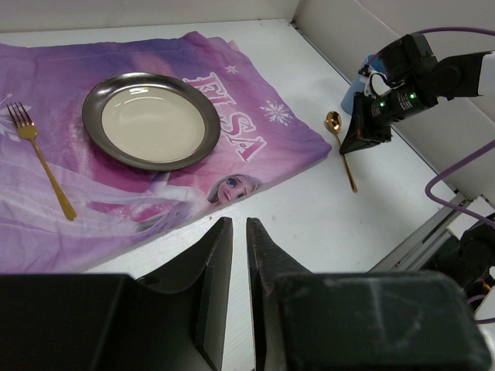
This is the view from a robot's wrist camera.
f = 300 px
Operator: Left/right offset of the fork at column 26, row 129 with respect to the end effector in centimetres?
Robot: left: 32.2
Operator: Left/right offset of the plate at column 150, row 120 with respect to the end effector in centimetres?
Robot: left: 16.5
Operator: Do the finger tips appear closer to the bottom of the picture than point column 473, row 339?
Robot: no
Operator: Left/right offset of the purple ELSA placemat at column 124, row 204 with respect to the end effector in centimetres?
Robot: left: 16.9
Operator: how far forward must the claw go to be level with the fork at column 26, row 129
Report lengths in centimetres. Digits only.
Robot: 26.7
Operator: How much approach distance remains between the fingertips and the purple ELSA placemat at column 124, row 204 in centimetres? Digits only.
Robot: 17.1
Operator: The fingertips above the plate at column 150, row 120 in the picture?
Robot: no
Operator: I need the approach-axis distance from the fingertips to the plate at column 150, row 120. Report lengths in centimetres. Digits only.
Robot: 34.4
